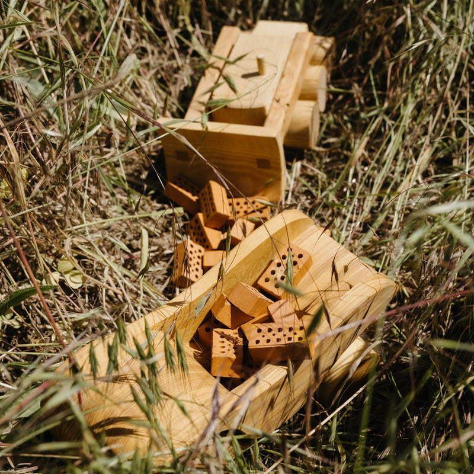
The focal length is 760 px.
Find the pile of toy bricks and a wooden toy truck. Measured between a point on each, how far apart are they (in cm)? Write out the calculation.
Pile of toy bricks: pixel (257, 321), depth ≈ 47.2 cm
Wooden toy truck: pixel (198, 388), depth ≈ 43.8 cm
Difference across the image ≈ 4.9 cm
Depth difference = 47.2 - 43.8 = 3.4 cm
Distance = √(difference across the image² + depth difference²) = √(4.9² + 3.4²) = 6.0 cm
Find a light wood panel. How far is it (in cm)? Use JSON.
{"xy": [229, 156], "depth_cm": 57.4}
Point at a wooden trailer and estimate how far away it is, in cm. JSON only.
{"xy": [253, 108], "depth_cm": 57.1}
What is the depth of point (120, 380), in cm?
43.2
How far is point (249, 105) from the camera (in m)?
0.57
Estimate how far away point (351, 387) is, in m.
0.51
